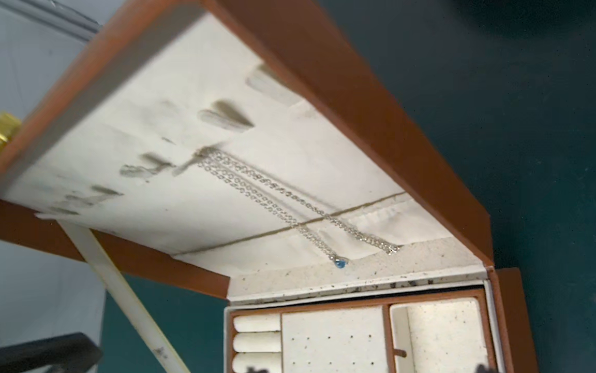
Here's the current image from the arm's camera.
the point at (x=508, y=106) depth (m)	0.227
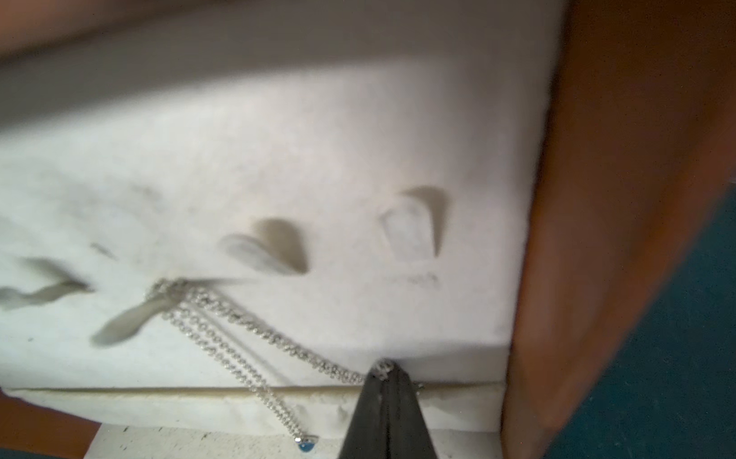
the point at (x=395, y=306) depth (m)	0.073
